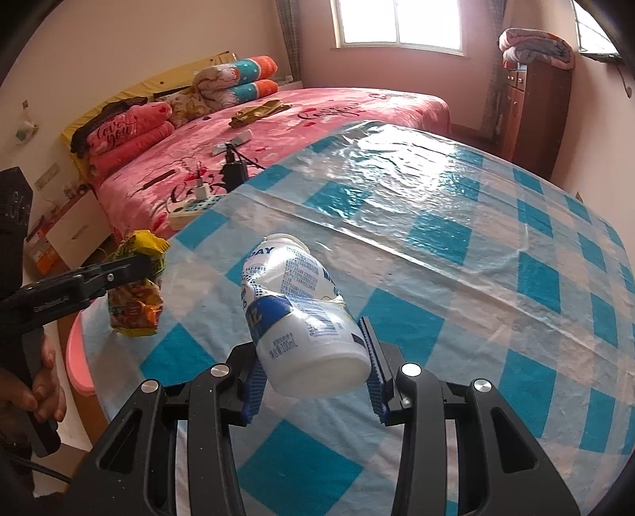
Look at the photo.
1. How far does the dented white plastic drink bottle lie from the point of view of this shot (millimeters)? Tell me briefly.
It's about 86 mm away.
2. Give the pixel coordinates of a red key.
I can't spot any red key.
